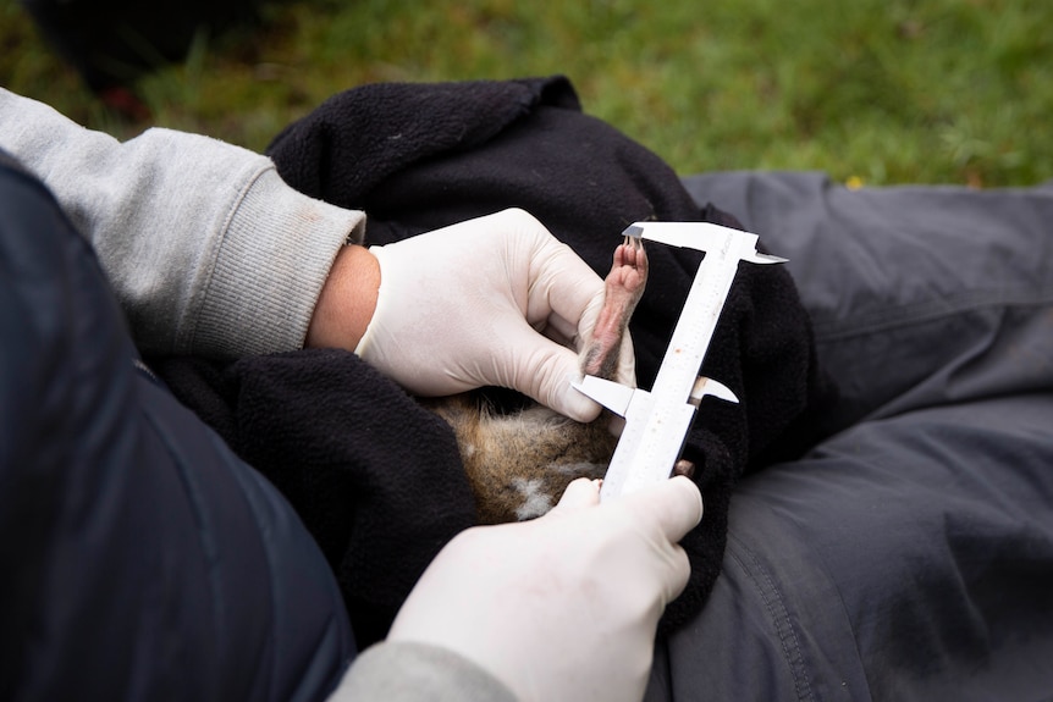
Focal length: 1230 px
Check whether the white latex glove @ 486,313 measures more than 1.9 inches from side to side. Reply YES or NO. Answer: YES.
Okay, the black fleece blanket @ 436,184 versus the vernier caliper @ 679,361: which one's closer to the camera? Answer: The vernier caliper.
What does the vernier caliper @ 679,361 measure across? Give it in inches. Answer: Around 3.3 inches.
